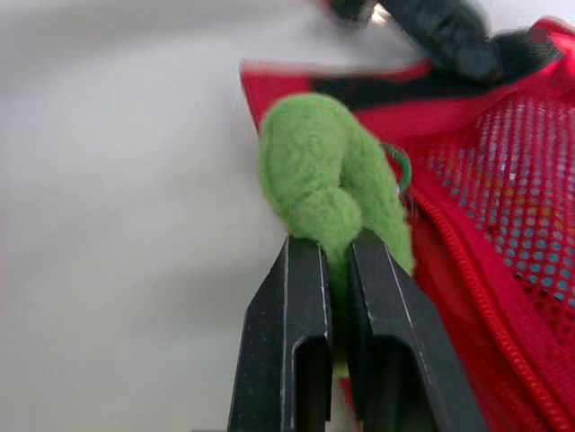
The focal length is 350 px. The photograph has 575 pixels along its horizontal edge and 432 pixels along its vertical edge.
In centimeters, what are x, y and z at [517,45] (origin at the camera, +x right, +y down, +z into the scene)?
(10.6, -8.0, 16.2)

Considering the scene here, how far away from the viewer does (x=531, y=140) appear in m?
0.14

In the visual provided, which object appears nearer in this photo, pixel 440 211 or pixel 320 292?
pixel 320 292

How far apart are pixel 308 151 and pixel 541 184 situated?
0.09 meters

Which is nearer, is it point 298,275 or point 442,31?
point 298,275

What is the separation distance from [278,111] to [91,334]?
0.09 meters

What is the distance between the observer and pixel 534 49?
0.16 meters

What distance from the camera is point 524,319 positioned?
98 mm

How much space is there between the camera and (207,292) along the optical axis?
0.371 ft

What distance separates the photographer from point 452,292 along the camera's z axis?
0.351 feet

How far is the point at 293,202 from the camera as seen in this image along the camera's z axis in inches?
3.26

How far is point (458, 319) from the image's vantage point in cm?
10.3

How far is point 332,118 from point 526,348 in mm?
80

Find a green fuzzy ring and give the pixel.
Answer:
[323, 189]

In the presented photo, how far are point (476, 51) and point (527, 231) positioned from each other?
0.298ft

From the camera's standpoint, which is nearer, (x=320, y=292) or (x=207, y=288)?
(x=320, y=292)

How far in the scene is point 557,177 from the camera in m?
0.12

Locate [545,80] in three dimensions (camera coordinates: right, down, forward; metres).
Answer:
(0.116, -0.062, 0.157)
